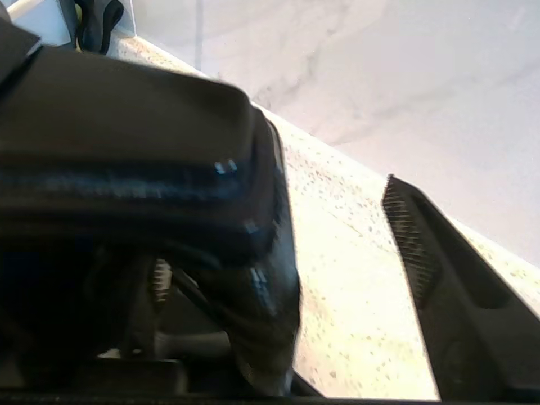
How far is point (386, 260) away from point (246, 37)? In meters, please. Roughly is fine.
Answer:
About 0.20 metres.
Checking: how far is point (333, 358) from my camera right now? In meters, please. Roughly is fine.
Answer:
About 0.22 metres.
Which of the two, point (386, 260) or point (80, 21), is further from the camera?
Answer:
Point (80, 21).
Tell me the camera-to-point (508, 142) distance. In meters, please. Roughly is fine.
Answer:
About 0.20 metres.
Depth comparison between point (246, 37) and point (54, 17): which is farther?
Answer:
Point (54, 17).
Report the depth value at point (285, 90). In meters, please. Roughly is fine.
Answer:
About 0.28 metres.
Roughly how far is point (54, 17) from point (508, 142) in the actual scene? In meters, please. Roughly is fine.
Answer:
About 0.40 metres.
